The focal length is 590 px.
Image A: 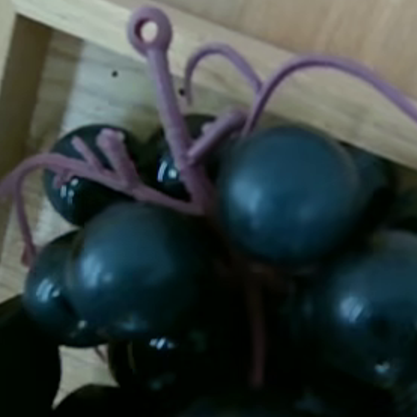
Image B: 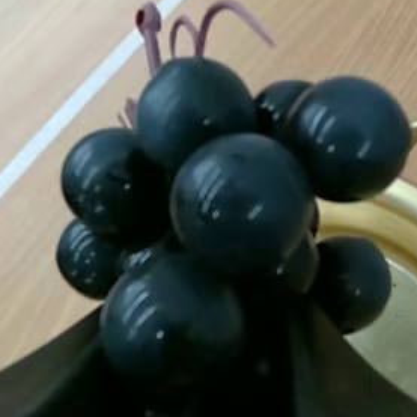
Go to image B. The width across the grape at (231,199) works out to 2.3 centimetres.
